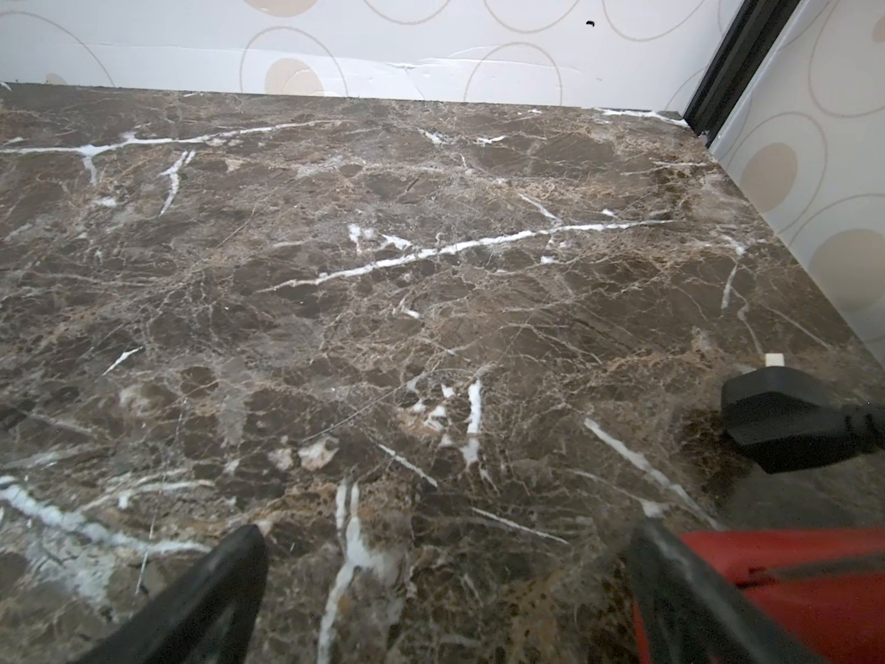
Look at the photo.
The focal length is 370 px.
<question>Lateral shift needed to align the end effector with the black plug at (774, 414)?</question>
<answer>right: 14 centimetres</answer>
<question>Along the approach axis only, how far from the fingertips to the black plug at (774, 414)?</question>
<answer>6 centimetres</answer>
